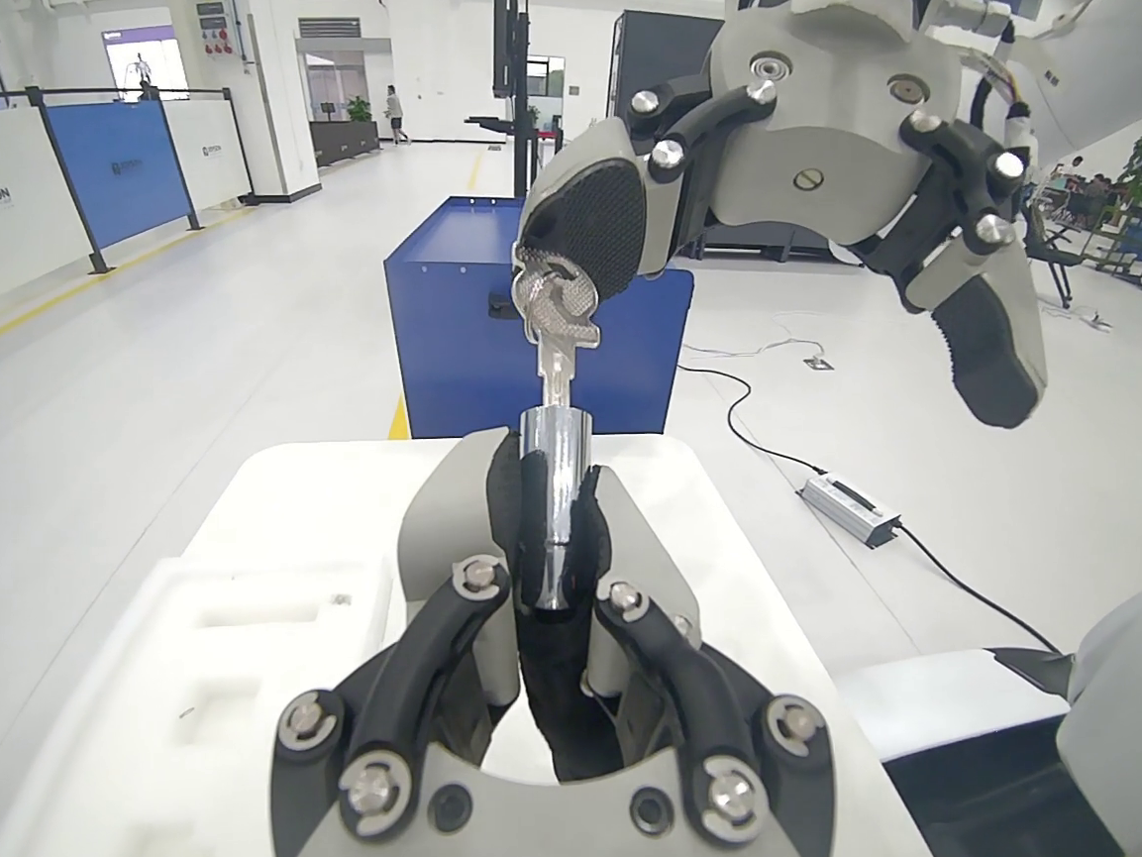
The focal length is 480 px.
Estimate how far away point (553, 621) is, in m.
0.108
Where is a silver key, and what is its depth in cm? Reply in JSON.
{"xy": [557, 298], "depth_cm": 14.2}
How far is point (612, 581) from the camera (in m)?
0.090
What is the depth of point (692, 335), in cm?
267.8
